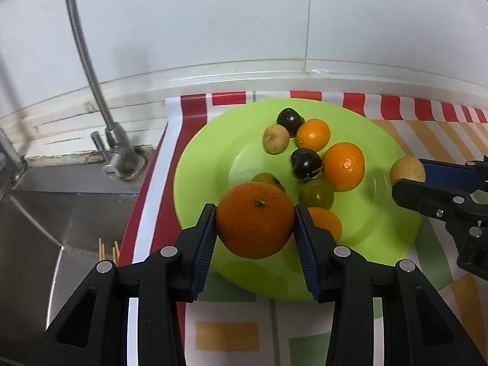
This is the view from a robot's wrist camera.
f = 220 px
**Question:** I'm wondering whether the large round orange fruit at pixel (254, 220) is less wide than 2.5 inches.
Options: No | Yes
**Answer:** Yes

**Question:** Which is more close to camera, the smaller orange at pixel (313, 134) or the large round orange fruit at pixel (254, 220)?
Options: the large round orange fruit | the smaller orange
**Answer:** the large round orange fruit

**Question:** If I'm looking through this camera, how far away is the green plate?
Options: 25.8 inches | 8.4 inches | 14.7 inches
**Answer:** 8.4 inches

